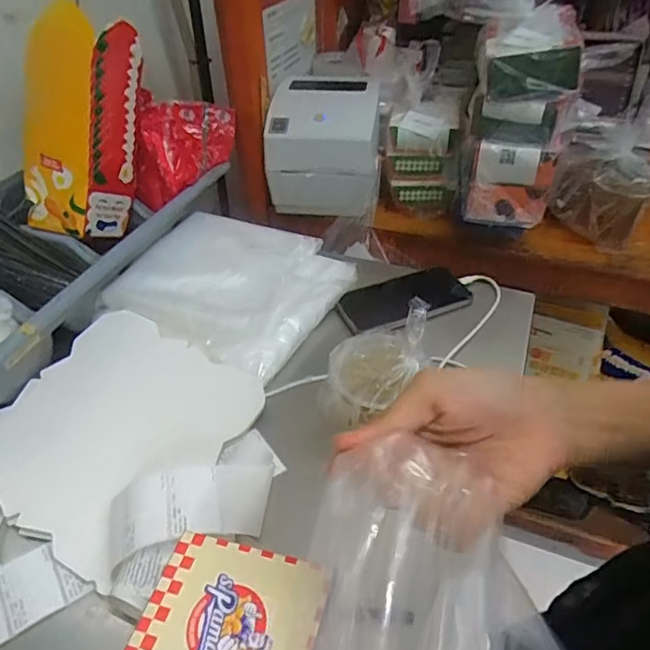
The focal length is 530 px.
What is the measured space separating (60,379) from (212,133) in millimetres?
451

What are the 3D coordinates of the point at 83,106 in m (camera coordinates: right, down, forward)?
(-0.308, -0.279, 0.676)

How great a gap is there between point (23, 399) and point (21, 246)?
0.736 ft

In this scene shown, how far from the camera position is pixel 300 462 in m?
0.532

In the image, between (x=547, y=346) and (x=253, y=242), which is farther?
(x=547, y=346)

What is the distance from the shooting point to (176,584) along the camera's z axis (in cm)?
34.5

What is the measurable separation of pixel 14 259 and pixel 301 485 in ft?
1.554

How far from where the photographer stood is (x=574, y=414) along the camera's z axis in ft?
0.955

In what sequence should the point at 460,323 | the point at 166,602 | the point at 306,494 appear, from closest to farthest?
the point at 166,602 < the point at 306,494 < the point at 460,323

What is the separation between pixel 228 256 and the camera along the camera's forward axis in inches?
28.34

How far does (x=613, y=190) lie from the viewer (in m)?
0.755

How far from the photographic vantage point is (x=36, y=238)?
28.10 inches

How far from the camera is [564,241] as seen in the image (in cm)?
82.2

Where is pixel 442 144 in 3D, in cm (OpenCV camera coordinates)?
(18.9, -29.0, 85.5)

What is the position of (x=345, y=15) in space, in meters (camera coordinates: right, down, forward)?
(0.046, -0.711, 1.217)

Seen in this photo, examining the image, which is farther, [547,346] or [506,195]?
[547,346]

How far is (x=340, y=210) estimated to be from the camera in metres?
0.904

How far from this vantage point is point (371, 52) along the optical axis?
40.08 inches

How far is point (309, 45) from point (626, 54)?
1.857 feet

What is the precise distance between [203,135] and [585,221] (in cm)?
60.8

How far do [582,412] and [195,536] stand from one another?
0.263 meters

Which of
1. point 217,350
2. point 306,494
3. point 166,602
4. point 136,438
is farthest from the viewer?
point 217,350

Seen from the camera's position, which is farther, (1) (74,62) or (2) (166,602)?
(1) (74,62)
